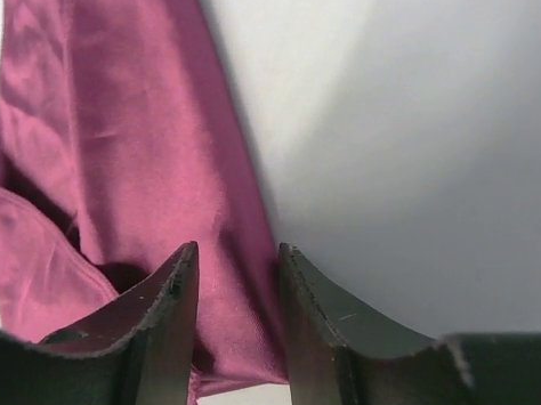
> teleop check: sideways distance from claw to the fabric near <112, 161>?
5.9 centimeters left
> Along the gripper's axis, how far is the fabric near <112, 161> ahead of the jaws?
6.3 centimeters
